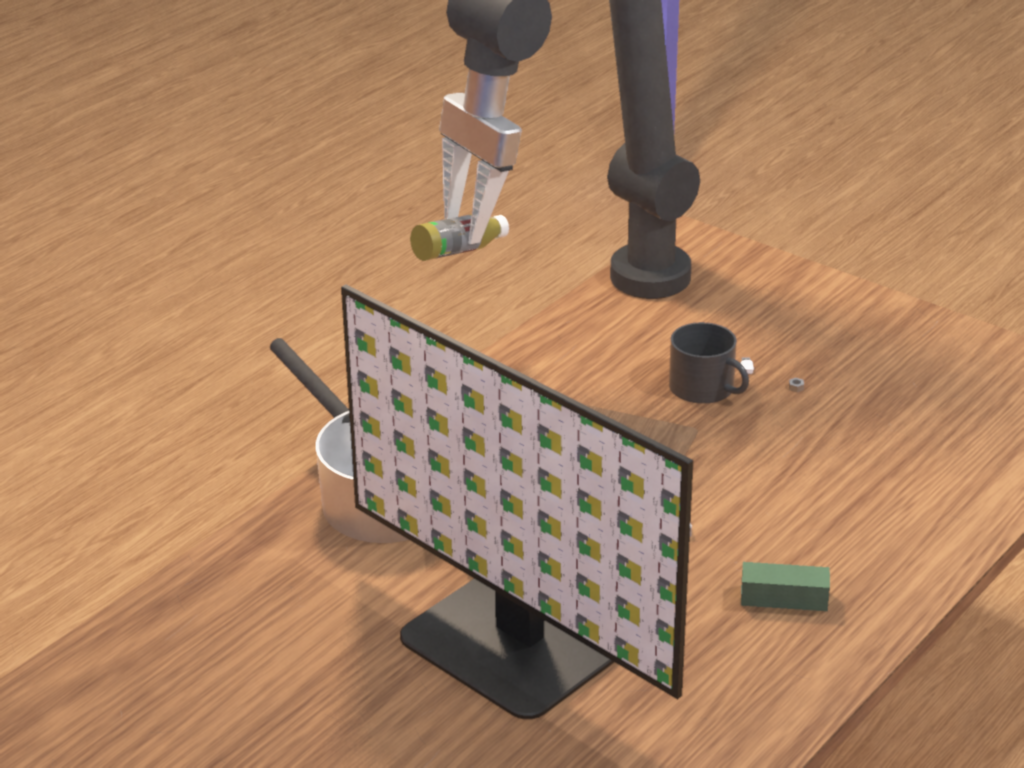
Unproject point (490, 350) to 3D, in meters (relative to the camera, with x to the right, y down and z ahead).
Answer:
(-0.031, -0.048, 2.913)

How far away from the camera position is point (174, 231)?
14.798 feet

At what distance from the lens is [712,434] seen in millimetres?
2734

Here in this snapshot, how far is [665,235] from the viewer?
9.833ft

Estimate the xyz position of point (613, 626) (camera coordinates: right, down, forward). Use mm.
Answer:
(110, 262, 2216)

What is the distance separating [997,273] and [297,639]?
2374mm

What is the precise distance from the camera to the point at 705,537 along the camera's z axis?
2.548 m

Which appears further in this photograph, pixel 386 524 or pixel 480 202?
pixel 480 202

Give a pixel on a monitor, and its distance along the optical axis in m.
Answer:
(518, 515), 2.253 m

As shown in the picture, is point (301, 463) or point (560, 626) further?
point (301, 463)

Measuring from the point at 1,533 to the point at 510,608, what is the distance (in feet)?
5.049

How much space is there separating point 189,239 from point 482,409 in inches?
93.84

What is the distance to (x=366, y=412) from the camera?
93.64 inches

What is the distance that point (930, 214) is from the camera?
454.1cm

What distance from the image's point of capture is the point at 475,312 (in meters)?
4.213

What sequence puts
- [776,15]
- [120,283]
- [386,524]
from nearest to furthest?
[386,524] → [120,283] → [776,15]

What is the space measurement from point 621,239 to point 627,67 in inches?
64.50

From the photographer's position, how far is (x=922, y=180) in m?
4.675

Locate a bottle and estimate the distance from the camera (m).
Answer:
(452,236), 2.722 m
